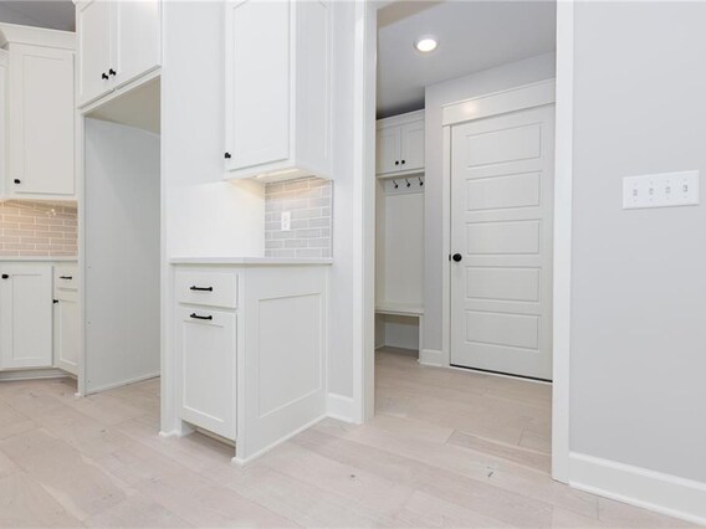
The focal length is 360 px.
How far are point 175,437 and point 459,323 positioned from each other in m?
2.30

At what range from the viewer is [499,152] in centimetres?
296

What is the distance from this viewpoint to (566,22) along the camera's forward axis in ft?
4.49

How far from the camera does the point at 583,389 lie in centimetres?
137

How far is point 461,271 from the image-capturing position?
3142 mm

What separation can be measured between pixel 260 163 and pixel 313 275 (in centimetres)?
66

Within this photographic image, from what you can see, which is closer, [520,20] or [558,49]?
[558,49]

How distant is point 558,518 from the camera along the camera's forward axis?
3.94 feet

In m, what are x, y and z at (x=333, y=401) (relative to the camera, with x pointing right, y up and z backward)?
(-0.11, -0.79, -2.06)

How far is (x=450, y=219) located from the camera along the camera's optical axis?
10.4 ft

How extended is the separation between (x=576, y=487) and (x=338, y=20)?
2566mm

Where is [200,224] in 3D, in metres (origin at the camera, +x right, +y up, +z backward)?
(-0.84, 0.23, -2.00)

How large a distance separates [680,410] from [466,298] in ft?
6.32

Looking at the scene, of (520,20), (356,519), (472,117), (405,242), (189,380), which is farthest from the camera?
(405,242)

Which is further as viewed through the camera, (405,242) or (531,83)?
(405,242)

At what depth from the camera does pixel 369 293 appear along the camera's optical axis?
206 cm

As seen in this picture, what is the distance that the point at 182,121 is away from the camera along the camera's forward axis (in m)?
1.91

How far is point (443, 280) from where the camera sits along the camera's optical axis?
3.20 meters

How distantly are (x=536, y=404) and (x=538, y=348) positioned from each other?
632 millimetres

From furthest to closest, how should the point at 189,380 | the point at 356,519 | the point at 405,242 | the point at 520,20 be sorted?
the point at 405,242 → the point at 520,20 → the point at 189,380 → the point at 356,519

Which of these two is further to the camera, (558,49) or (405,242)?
(405,242)

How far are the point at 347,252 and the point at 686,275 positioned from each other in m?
1.45

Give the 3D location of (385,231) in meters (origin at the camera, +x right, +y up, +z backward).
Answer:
(0.37, 0.37, -4.02)
